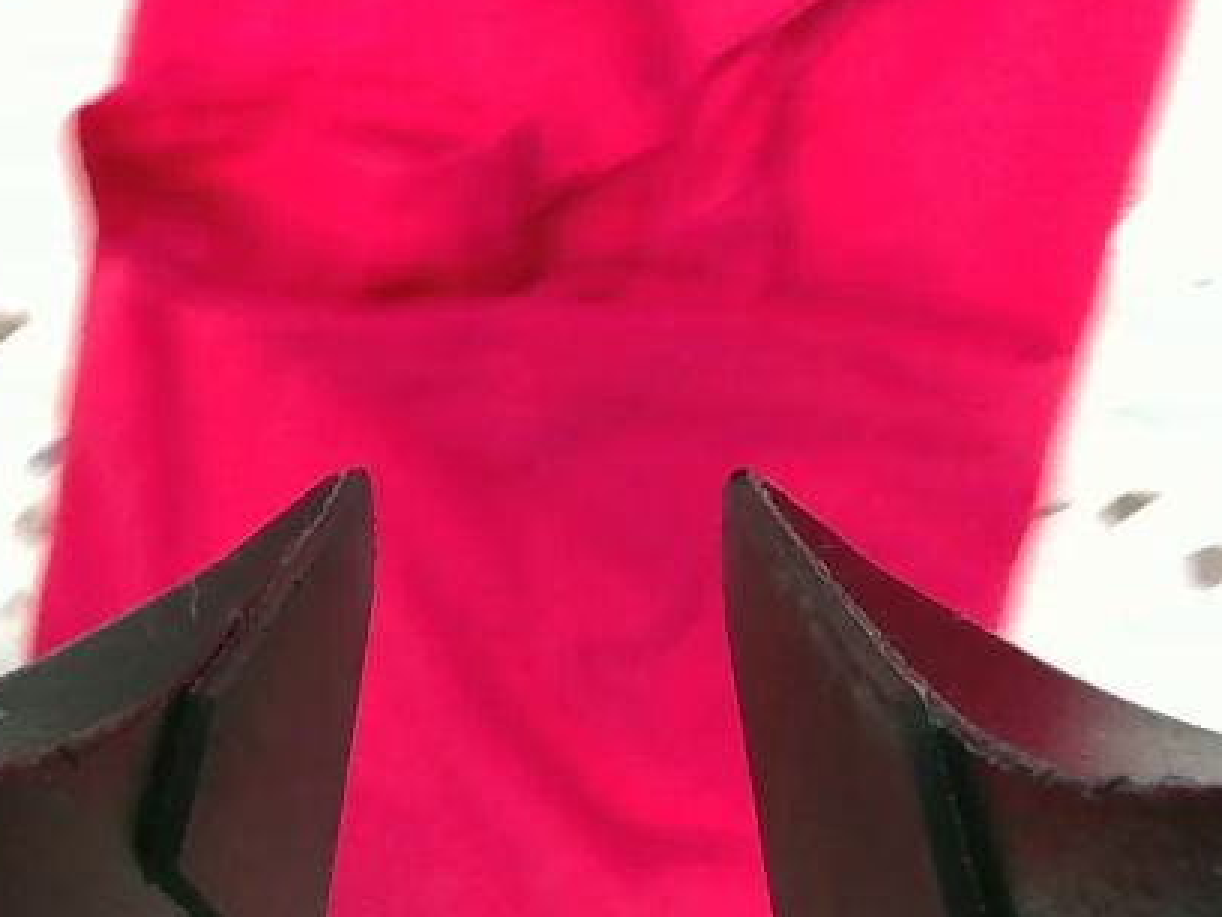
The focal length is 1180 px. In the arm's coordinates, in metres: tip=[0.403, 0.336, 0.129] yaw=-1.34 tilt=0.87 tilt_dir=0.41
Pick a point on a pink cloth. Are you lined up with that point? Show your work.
Pink cloth: at (627, 112)
Going straight down, the gripper lands at: (647, 434)
Error right in the picture: about -0.005 m
Error up in the picture: about 0.068 m
Picture right, in the arm's axes = (cos(yaw), sin(yaw)) = (cos(-1.34), sin(-1.34)) = (0.229, -0.973)
Picture up, in the arm's axes = (-sin(yaw), cos(yaw)) = (0.973, 0.229)
Move = error right * picture right + error up * picture up = -0.005 * (0.229, -0.973) + 0.068 * (0.973, 0.229) = (0.065, 0.020) m
New position = tip + move = (0.403, 0.336) + (0.065, 0.020) = (0.468, 0.356) m
Distance to move = sqrt(0.065^2 + 0.020^2) = 0.068 m
Lined up (within 0.02 m)? 0.068 >= 0.02, so no
